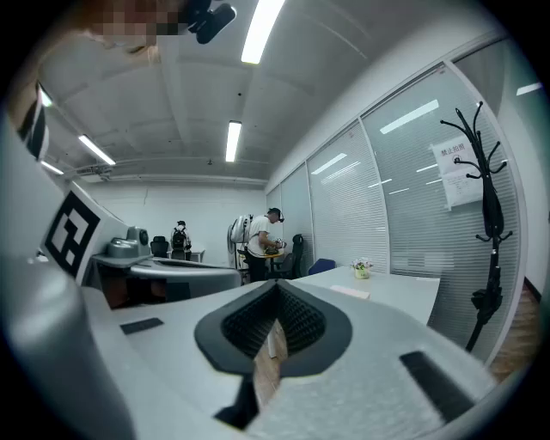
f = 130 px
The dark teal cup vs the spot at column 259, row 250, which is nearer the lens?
not visible

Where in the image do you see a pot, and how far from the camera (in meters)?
column 362, row 272, 0.91 meters

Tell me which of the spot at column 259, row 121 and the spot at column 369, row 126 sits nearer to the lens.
the spot at column 369, row 126

